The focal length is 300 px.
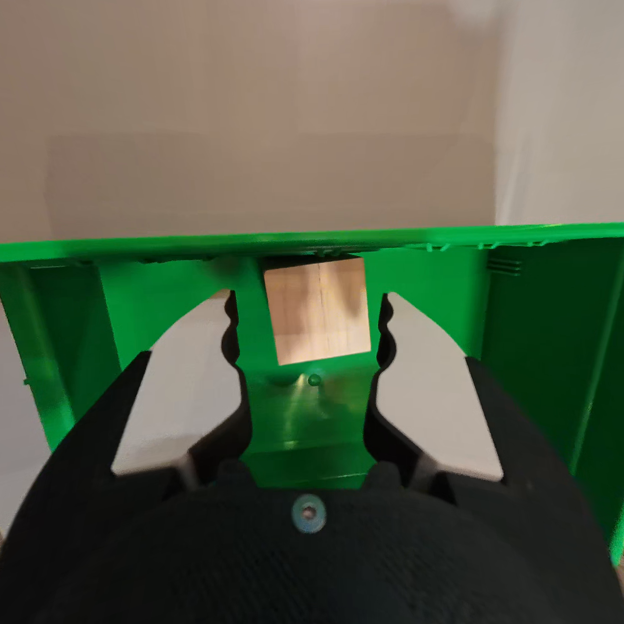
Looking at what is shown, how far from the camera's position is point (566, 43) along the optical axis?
0.179 meters

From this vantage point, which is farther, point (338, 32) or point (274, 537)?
point (338, 32)

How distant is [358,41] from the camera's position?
16.6cm

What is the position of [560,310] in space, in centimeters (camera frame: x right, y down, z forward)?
(13.9, -0.1, 16.7)

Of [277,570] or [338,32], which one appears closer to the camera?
[277,570]

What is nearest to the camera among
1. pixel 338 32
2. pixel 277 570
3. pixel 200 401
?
pixel 277 570

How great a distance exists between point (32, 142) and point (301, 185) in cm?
14.9

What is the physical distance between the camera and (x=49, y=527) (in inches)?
2.02

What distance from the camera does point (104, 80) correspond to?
6.16 inches

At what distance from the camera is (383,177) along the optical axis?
0.618 ft

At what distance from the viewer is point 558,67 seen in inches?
7.19

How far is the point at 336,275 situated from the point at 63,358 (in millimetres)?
145

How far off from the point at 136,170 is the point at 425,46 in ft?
0.599

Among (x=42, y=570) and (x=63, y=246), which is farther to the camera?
(x=63, y=246)

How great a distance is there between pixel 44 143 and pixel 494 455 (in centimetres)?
24.4

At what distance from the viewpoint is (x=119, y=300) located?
18.6 cm

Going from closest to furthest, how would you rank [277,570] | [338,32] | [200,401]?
[277,570] < [200,401] < [338,32]

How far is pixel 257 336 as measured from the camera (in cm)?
20.5

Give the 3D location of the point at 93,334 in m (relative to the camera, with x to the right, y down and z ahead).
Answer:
(-0.129, 0.013, 0.173)

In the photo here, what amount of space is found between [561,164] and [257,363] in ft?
0.816

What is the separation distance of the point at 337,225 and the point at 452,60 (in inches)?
4.57

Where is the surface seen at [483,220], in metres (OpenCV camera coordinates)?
(0.118, -0.064, 0.204)

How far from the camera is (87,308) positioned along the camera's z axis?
0.556 feet
